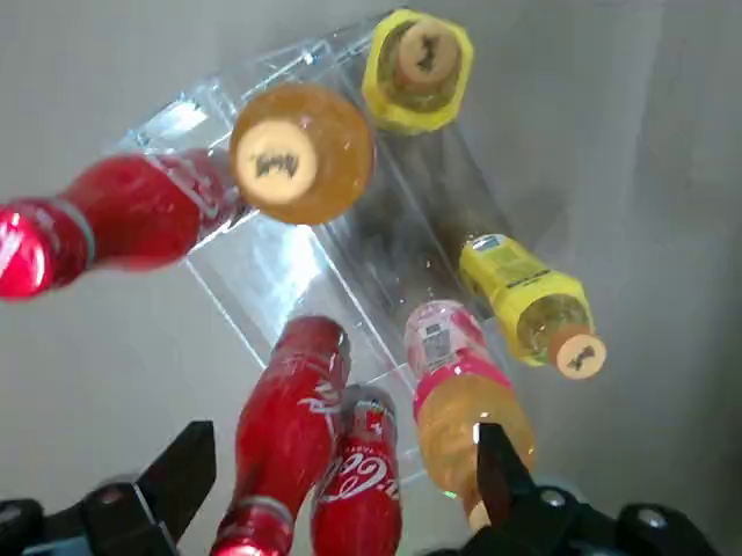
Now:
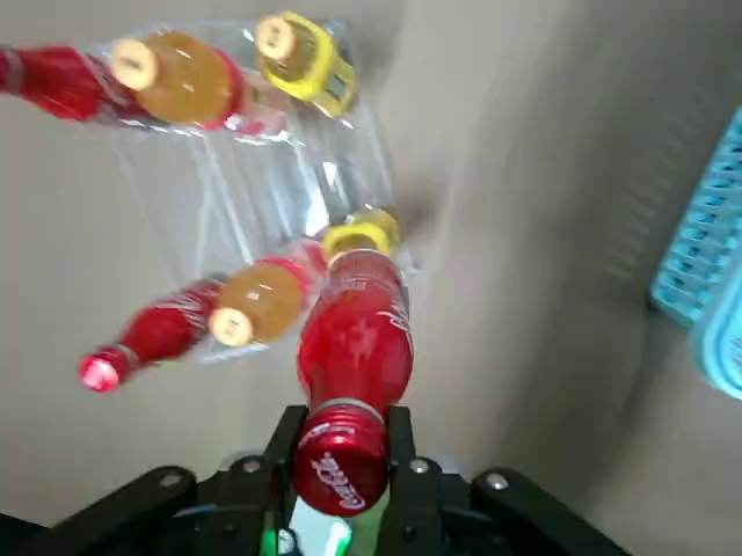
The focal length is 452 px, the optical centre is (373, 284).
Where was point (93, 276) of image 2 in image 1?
[150, 399]
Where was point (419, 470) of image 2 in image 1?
on the gripper
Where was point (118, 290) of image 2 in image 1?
[186, 407]
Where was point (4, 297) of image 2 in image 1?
[46, 450]
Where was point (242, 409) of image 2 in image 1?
hidden
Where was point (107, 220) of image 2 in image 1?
[151, 331]
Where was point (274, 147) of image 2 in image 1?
hidden
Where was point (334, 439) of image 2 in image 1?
moved
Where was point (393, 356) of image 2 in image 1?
moved
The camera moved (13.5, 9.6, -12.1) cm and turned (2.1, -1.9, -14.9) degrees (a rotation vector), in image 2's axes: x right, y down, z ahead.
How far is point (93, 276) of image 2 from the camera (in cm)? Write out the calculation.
In image 1: (150, 399)
Lens distortion: small
Without the rotation = (150, 399) rotated by (-2.1, 1.9, 14.9) degrees = (143, 356)
Parallax in y = 356 - 276 = 80 px
Pixels from centre = 356 - 284 = 72 px
Depth = (focal length * move down - pixels from centre * move ahead) / parallax = (452 * 9.6 - 72 * (-12.1)) / 80 = (4339.2 - (-871.2)) / 80 = 5210.4 / 80 = 65.1 cm
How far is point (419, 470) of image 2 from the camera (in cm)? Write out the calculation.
In image 1: it moves with the camera, so can't triangulate
Depth by eye: about 10.6 cm
